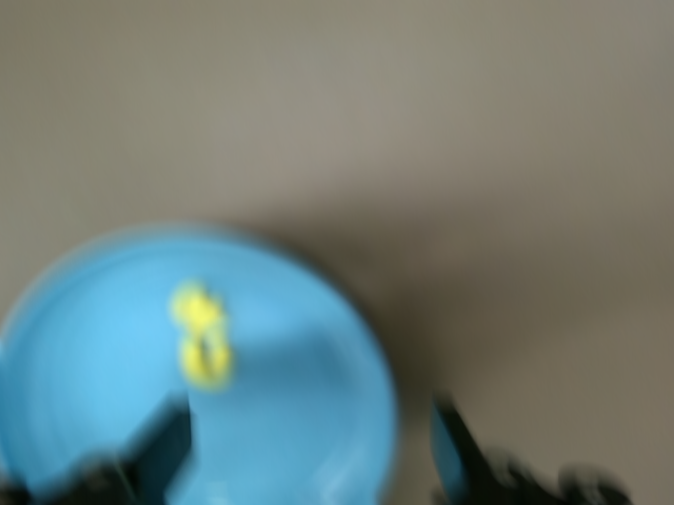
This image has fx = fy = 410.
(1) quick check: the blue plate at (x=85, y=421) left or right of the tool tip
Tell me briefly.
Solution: I'd say left.
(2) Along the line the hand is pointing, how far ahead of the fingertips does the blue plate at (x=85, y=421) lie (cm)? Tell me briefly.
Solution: Looks like 4.9cm.
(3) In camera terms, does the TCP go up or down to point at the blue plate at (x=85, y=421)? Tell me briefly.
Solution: Needs to go down.
